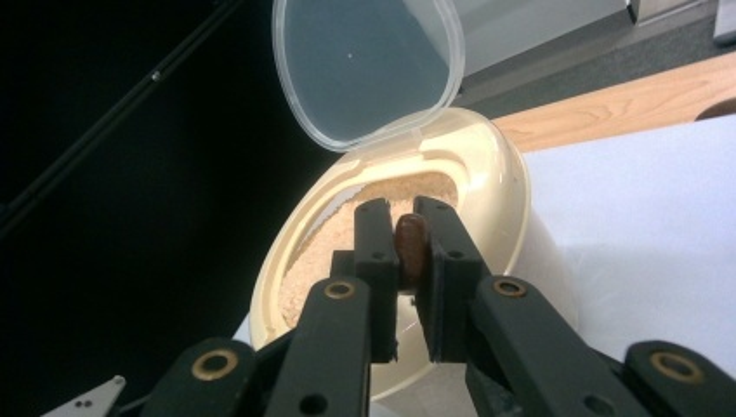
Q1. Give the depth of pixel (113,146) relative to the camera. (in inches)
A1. 40.0 inches.

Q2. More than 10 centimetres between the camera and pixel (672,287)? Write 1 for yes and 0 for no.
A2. 1

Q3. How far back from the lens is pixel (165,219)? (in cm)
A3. 108.5 centimetres.

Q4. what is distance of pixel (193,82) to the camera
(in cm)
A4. 115.8 centimetres.

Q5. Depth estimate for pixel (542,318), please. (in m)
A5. 0.063 metres.

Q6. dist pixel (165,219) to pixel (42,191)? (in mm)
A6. 282 millimetres.

